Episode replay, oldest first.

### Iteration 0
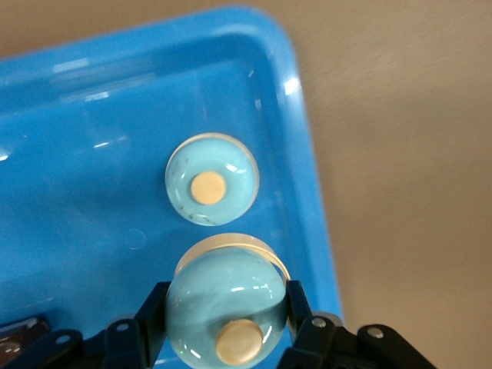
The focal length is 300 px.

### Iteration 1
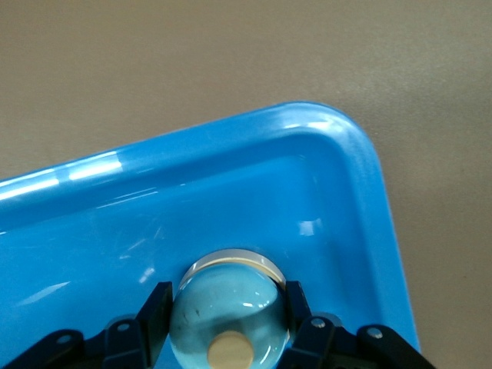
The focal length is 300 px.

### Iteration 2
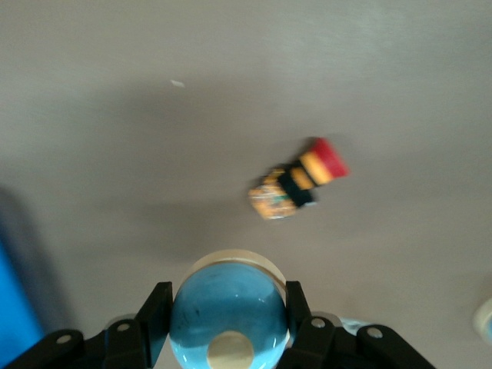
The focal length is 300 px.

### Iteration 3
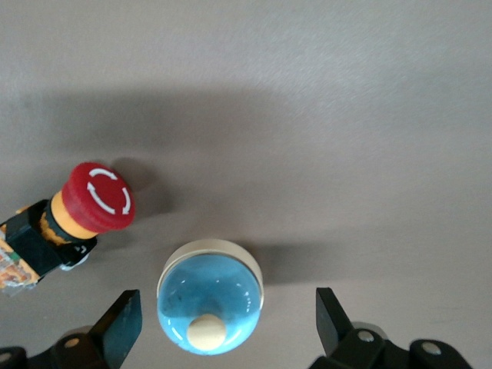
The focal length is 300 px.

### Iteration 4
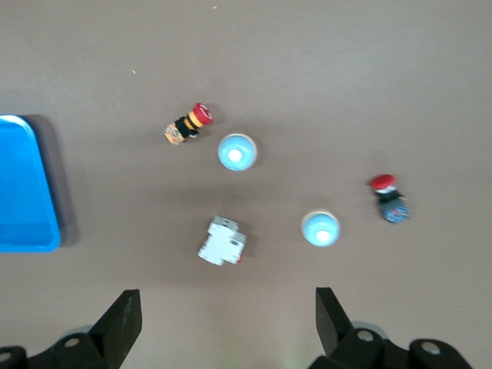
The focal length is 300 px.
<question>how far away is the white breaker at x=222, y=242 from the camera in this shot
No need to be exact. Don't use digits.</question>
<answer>fifty-three centimetres</answer>
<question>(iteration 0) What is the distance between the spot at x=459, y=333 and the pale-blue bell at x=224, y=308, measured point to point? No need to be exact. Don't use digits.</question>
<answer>twenty-three centimetres</answer>
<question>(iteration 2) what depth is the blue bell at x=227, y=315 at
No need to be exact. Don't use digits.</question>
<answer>twelve centimetres</answer>
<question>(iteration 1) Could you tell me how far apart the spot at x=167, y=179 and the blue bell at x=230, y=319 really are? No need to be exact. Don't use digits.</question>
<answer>seven centimetres</answer>
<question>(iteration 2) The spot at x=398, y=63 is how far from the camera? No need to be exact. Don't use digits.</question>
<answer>twenty-three centimetres</answer>
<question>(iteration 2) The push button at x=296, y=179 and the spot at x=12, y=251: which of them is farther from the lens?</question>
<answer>the spot at x=12, y=251</answer>
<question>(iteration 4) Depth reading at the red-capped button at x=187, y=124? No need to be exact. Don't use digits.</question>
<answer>forty-eight centimetres</answer>
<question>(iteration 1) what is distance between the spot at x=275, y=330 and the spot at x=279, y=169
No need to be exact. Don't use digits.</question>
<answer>eight centimetres</answer>
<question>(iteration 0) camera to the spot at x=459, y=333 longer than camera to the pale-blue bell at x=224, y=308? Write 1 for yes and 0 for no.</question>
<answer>1</answer>
